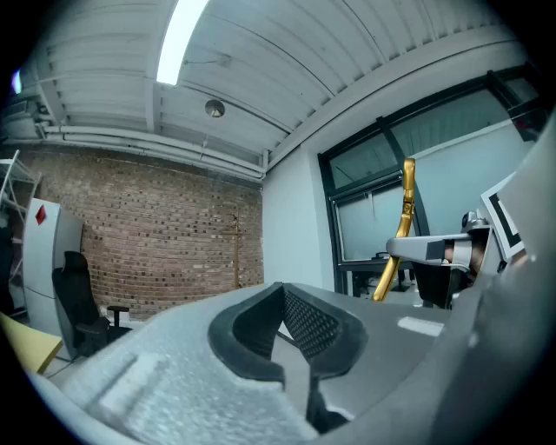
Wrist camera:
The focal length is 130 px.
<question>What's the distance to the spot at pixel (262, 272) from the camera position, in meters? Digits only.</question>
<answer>2.009</answer>
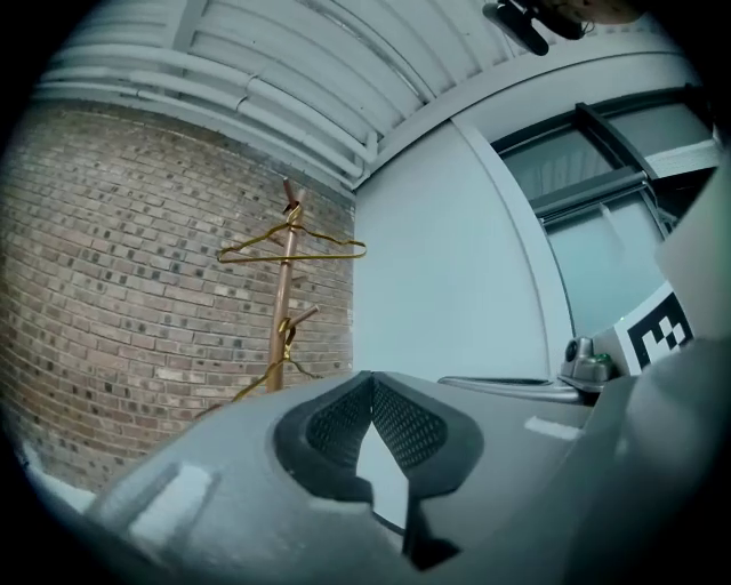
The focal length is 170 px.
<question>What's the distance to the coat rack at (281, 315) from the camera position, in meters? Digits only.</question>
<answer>0.341</answer>
